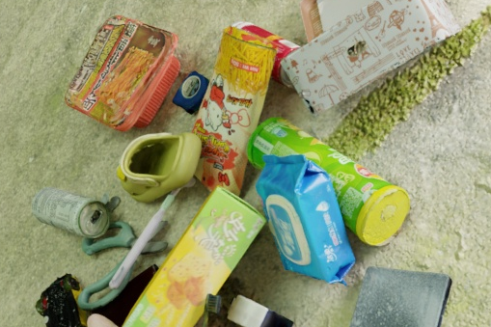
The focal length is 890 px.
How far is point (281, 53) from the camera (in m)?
1.16
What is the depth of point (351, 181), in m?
1.00
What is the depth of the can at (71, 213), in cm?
131.4
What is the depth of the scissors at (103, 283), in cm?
123.4
